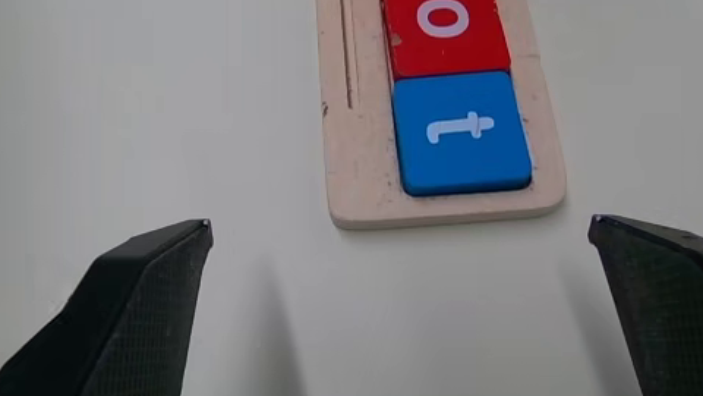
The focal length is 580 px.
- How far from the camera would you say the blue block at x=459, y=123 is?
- roughly 14.4 centimeters
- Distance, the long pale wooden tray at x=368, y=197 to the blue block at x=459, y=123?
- roughly 2.9 centimeters
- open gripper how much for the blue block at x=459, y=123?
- roughly 3.1 centimeters
